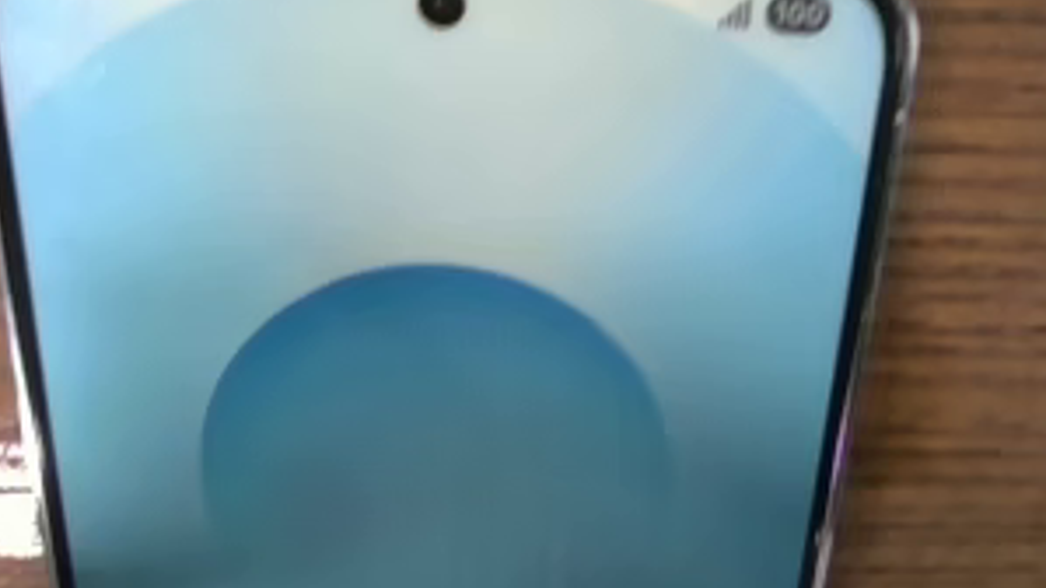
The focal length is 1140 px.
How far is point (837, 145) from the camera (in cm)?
9.0
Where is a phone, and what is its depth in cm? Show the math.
Pixel: (439, 176)
Edges: (26, 409), (848, 409)
Size in the image = 848 - 26 = 822 px
Physical size ≈ 7.1 cm
Distance from the camera = focal length · physical size / size in the image = 1140 · 7.1 / 822 = 9.8 cm
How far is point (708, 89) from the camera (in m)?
0.088
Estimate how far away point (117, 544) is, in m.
0.102
